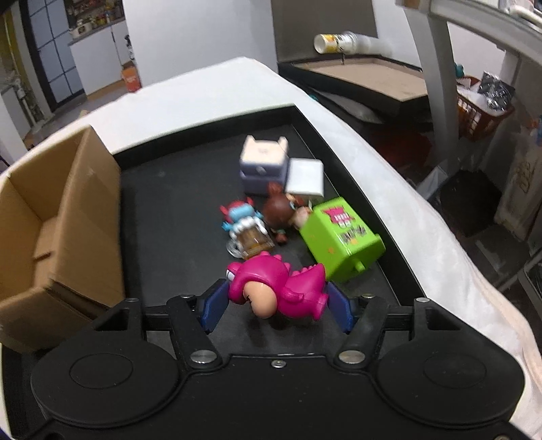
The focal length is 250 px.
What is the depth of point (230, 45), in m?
1.248
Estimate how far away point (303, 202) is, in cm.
20.9
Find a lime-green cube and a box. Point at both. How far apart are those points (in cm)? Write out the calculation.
Lime-green cube: pixel (339, 240), depth: about 15.4 cm
Box: pixel (305, 173), depth: about 22.2 cm
Difference in the image plane: about 5.7 cm
Depth difference = 22.2 - 15.4 = 6.8 cm
Straight-line distance = sqrt(difference in the image plane^2 + depth difference^2) = sqrt(5.7^2 + 6.8^2) = 8.9 cm
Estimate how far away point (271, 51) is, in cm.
137.3
